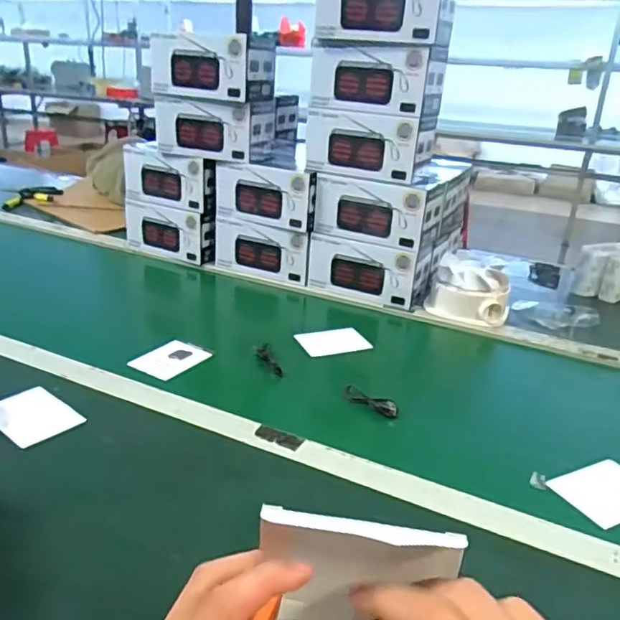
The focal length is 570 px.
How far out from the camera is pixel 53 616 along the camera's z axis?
1.319 feet

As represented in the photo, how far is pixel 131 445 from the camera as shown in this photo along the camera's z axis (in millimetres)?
556

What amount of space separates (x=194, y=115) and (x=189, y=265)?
27.2 centimetres

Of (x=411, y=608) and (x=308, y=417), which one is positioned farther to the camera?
(x=308, y=417)

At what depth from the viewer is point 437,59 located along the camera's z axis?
2.735 feet

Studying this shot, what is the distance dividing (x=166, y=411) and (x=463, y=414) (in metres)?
0.549

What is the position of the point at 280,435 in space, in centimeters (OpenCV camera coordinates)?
(-3.1, 13.3, 59.7)

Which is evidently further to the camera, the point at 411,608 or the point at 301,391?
the point at 301,391

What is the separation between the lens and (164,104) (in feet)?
3.195

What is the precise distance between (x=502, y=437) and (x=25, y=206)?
1.132m

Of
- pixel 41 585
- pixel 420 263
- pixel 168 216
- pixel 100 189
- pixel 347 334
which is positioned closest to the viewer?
pixel 41 585

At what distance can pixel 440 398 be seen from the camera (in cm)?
98.8

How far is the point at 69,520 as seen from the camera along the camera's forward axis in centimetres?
46.4

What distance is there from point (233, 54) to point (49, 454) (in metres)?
0.652

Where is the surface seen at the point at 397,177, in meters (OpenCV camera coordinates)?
(0.137, -0.206, 0.882)

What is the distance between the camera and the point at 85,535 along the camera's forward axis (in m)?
0.453

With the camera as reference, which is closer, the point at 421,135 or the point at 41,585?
the point at 41,585

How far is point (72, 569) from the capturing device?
429 mm

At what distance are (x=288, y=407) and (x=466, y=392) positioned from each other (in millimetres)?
350

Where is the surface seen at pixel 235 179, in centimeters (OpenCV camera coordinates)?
(-12.9, -22.5, 97.7)

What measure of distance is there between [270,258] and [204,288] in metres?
0.159

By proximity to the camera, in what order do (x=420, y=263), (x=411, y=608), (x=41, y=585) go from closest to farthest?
(x=411, y=608), (x=41, y=585), (x=420, y=263)

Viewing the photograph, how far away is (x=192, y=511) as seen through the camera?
19.39 inches
